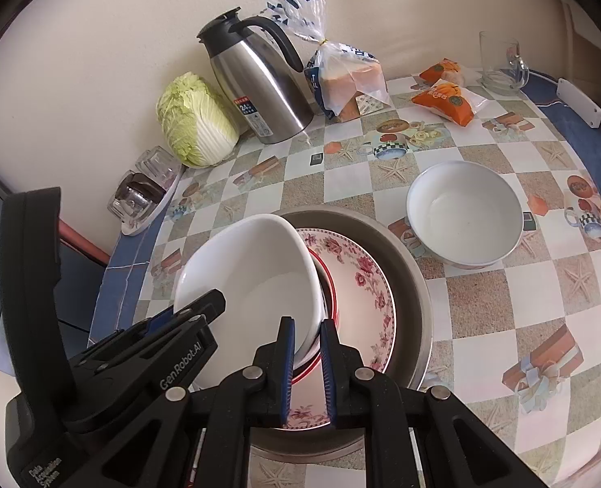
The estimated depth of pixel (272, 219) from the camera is 15.7 cm.
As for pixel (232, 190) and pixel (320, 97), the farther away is pixel (232, 190).
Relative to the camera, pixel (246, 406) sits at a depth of 6.1 cm.
